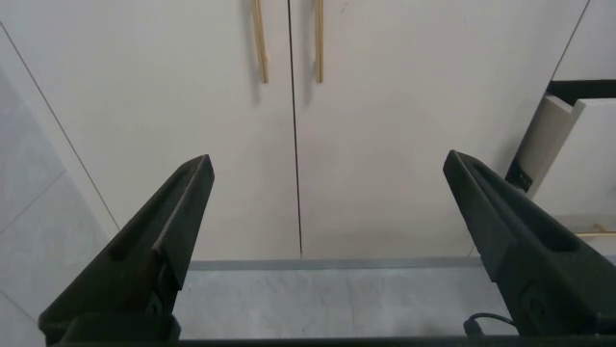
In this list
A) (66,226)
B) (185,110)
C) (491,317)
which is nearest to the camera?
(185,110)

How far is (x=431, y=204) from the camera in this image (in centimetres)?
61.6

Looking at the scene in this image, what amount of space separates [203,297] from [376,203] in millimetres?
475

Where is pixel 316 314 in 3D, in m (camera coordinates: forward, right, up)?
(0.726, 0.017, -0.313)

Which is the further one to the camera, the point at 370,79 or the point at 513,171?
the point at 513,171

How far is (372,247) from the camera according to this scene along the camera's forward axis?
2.289 feet

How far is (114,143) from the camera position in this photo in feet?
1.698

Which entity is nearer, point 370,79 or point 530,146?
point 370,79

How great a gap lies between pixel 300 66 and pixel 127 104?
0.882ft

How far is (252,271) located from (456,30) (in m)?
0.679

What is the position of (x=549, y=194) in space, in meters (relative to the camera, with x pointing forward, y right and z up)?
(0.510, 0.389, -0.026)

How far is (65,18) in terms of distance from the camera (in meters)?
0.401

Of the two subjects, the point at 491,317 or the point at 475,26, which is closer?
the point at 475,26

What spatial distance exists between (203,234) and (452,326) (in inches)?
22.85

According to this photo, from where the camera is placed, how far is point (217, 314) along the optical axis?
0.728m

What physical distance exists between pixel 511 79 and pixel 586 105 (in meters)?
0.097

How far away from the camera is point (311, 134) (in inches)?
20.21

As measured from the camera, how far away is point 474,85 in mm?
464

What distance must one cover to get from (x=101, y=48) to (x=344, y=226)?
1.652 ft

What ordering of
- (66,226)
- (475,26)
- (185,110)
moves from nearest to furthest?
(475,26)
(185,110)
(66,226)

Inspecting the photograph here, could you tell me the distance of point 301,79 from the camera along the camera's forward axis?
1.493ft

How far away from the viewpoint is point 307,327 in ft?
2.314

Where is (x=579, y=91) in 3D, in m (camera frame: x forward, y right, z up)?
(0.470, 0.406, 0.130)
